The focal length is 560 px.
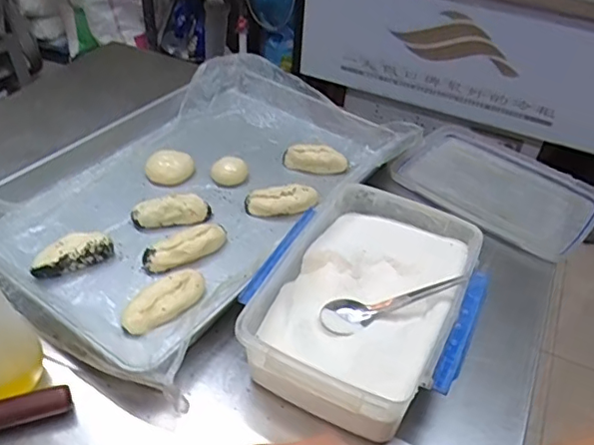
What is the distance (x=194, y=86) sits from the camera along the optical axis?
1.094m

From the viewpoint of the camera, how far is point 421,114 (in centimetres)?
269.6

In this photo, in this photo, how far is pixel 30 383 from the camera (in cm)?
60.7

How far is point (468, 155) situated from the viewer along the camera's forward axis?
1035 mm

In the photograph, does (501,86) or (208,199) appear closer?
(208,199)

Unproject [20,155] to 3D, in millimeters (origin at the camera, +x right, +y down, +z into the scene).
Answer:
(-505, -123, 1015)

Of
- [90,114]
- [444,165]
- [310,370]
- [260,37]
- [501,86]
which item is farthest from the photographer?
[260,37]

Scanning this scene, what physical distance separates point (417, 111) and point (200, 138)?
1.815 metres

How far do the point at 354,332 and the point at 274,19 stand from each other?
2450 mm

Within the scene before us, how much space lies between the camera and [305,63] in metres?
2.782

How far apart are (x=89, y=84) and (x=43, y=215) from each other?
17.04 inches

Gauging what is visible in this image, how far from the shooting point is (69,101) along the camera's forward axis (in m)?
1.103

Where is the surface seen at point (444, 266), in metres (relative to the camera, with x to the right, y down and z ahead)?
(0.190, 0.057, 0.713)

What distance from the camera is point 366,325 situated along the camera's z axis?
65.4 centimetres

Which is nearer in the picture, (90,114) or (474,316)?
(474,316)

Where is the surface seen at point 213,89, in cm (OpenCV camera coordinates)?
(-16.7, -26.6, 111.0)

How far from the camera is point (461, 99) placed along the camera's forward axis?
2488 millimetres

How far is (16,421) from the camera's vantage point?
577mm

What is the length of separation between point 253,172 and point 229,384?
424mm

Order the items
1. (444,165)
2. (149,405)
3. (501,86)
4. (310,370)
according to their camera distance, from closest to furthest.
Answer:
1. (310,370)
2. (149,405)
3. (444,165)
4. (501,86)

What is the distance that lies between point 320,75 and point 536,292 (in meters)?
2.182

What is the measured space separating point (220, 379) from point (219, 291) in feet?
0.380

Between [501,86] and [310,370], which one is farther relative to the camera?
[501,86]
